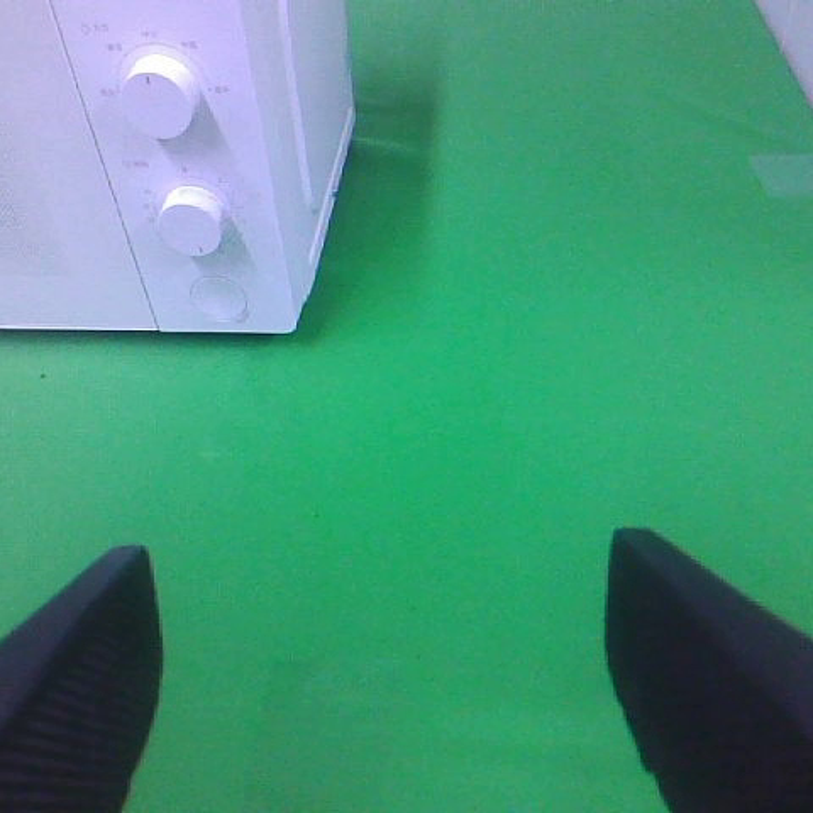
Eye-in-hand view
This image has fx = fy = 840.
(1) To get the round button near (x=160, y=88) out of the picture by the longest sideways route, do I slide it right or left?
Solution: right
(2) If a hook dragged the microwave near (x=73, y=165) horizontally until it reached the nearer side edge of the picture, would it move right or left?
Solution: left
